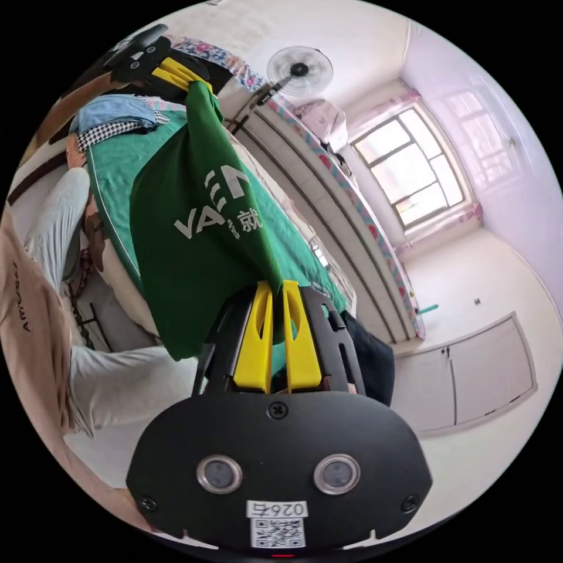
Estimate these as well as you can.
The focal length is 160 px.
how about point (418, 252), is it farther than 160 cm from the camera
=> yep
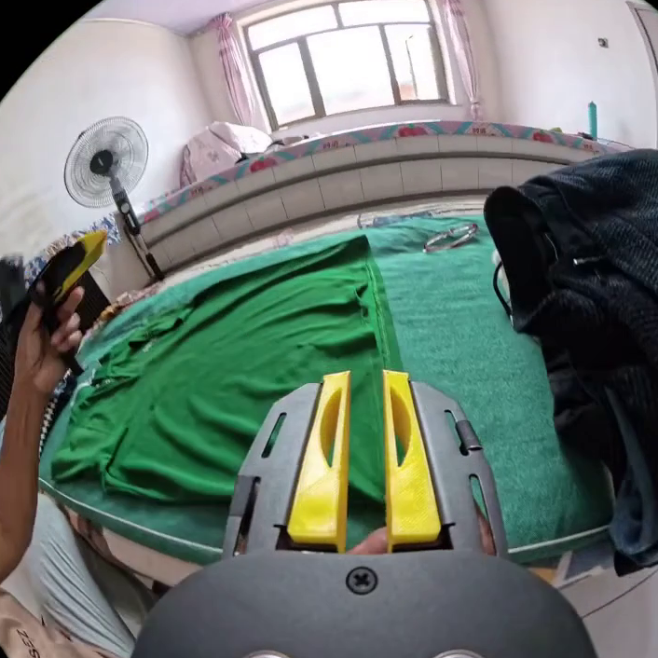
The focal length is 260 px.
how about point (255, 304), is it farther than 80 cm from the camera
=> nope
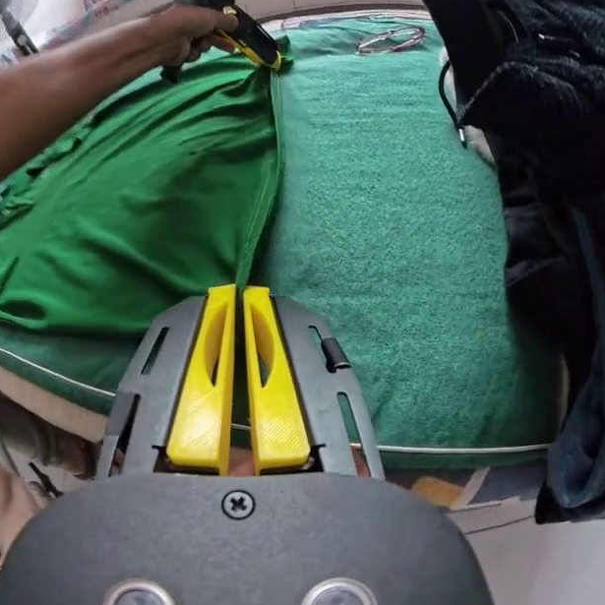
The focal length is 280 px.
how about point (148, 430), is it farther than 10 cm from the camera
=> nope
